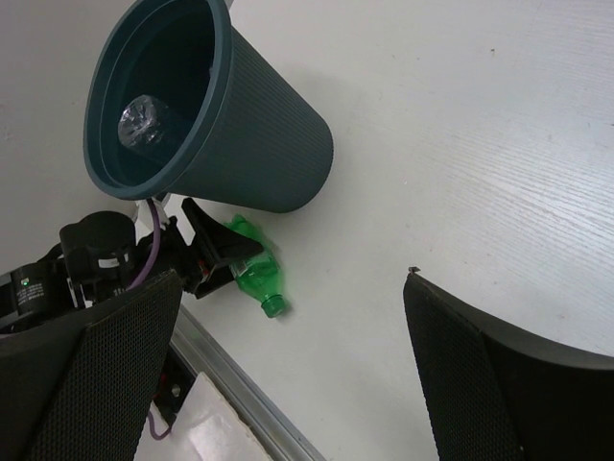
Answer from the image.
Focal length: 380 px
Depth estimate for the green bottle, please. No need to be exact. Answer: 514 mm
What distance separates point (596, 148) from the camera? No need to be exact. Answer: 362 mm
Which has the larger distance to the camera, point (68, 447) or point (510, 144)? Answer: point (510, 144)
